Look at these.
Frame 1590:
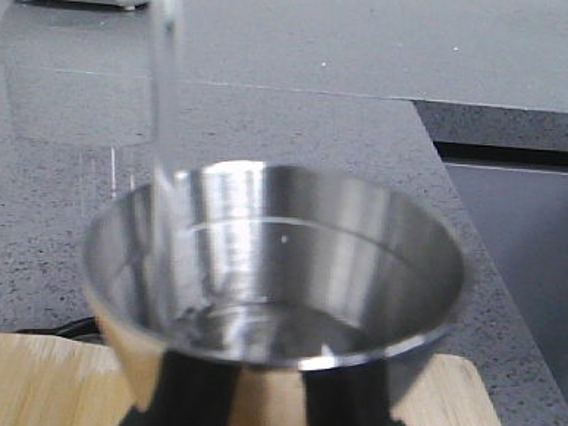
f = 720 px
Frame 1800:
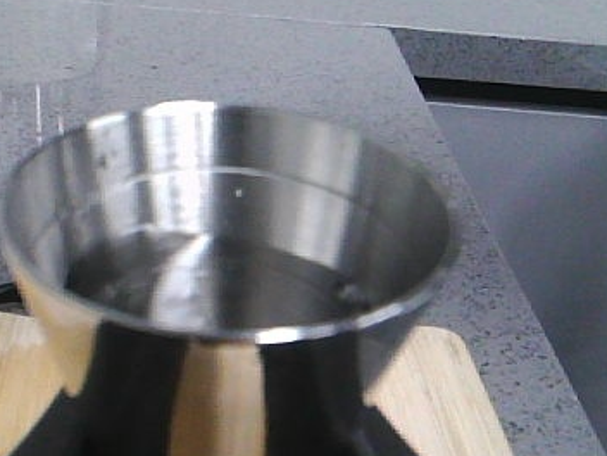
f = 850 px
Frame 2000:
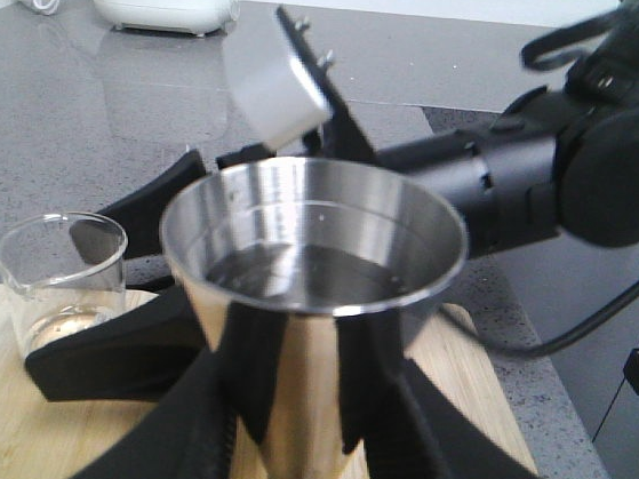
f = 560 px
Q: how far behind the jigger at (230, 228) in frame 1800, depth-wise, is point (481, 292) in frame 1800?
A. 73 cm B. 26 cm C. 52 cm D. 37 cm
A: B. 26 cm
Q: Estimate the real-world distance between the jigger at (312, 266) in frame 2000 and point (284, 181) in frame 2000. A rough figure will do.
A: 2 cm
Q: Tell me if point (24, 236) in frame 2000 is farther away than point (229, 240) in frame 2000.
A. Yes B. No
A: A. Yes
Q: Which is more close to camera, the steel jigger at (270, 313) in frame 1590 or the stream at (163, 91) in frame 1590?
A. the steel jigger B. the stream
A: A. the steel jigger
